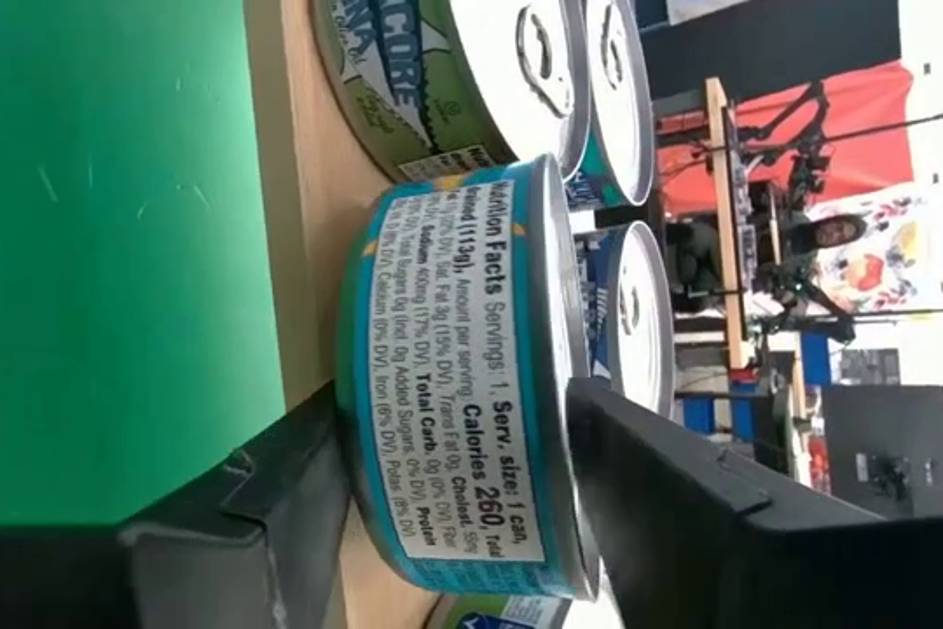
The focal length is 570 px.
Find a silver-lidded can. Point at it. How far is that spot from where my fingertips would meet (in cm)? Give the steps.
Where the fingertips would meet: pixel (475, 406), depth ~ 10.9 cm
Silver-lidded can: pixel (460, 329), depth ~ 8.8 cm
Ahead = object depth - fingertip depth = 8.8 - 10.9 = -2.1 cm
Right of the fingertips ~ -0.4 cm
Down from the fingertips ~ -1.5 cm
Distance = sqrt(ahead**2 + right**2 + down**2) = sqrt((-2.1)**2 + (-0.4)**2 + (-1.5)**2) = 2.6 cm
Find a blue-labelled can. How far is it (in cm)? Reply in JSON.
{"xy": [610, 184], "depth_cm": 18.9}
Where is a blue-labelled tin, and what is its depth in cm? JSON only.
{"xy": [626, 294], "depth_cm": 19.2}
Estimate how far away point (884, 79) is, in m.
3.776
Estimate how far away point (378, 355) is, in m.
0.092
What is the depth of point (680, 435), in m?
0.079
